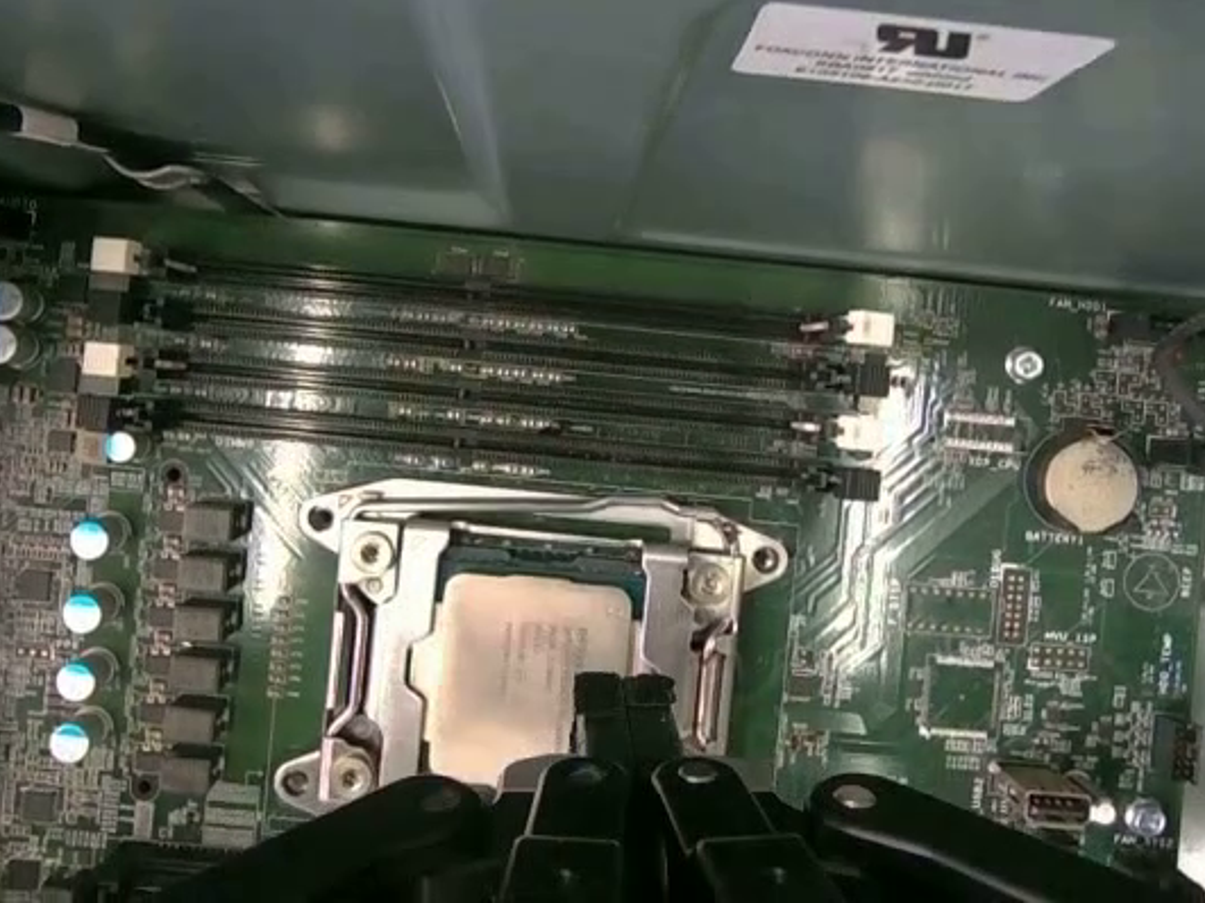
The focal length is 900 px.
**Quick check: how far is the cpu cover seen at x=405, y=643 from the round coin battery seen at x=1090, y=479? Roughly is fine.**
It's about 6 inches.

**Would the round coin battery make it through a 1.7 inches-wide passage?**
yep

**distance camera the cpu cover
Roughly is fine.**
I'd estimate 7 inches.

